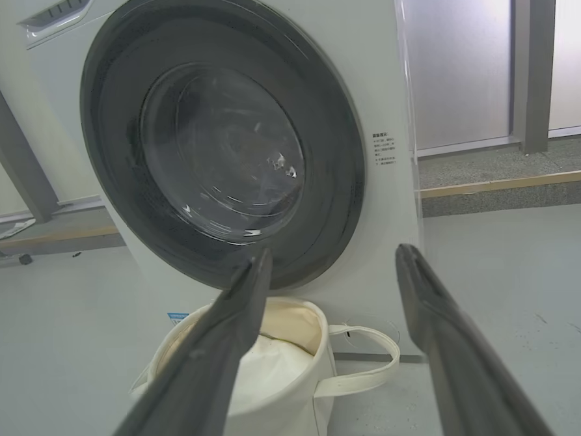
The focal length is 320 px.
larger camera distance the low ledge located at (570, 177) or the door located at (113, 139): The low ledge.
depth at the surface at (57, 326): 117 cm.
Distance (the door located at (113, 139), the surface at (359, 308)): 52 cm.
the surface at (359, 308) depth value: 59 cm.
